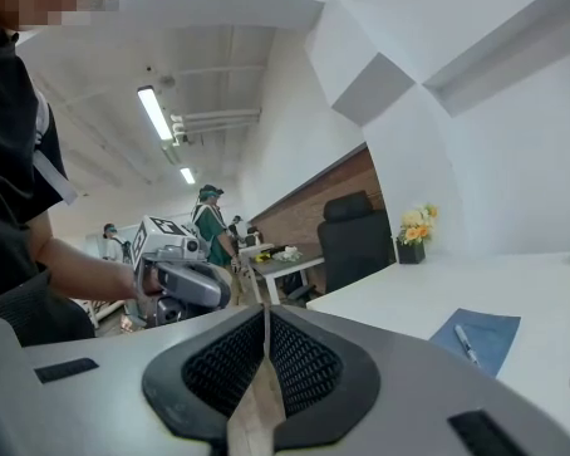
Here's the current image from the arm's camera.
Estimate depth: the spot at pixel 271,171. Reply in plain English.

The camera is separated from the spot at pixel 271,171 by 264.9 cm.

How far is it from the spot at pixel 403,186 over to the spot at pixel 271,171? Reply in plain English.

Measured point to point, the spot at pixel 403,186 and the spot at pixel 271,171 are 207.2 cm apart.

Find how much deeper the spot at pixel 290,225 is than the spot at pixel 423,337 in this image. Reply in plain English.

Compared with the spot at pixel 423,337, the spot at pixel 290,225 is farther from the lens by 254.8 cm.

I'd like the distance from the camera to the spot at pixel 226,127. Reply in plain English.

The spot at pixel 226,127 lies at roughly 265.6 cm from the camera.

